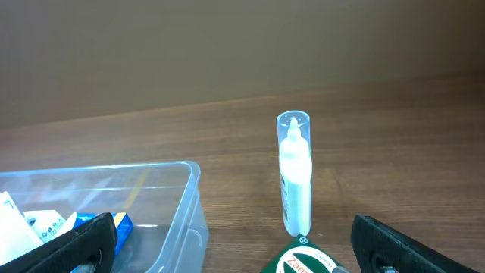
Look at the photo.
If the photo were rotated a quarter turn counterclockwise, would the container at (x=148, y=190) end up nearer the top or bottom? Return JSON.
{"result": "bottom"}
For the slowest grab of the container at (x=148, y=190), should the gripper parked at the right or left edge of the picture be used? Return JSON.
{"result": "right"}
